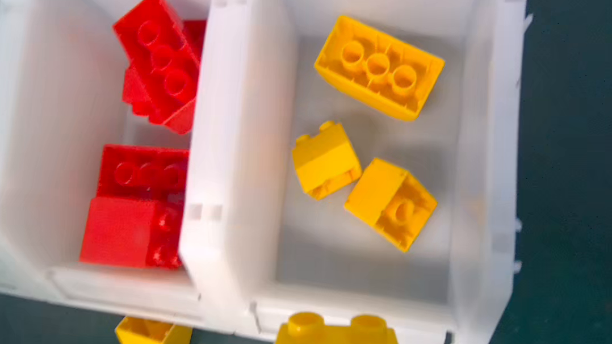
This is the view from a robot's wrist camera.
If the camera were pointing due north, would the yellow brick at (x=388, y=201) be east or west of the red plastic brick at (x=130, y=234)?
Options: west | east
Answer:
east
In which direction, leftward or rightward from the camera, would a sideways sweep of the red plastic brick at (x=130, y=234) bring it into contact with the yellow brick at (x=388, y=201)?
Options: leftward | rightward
Answer:
rightward
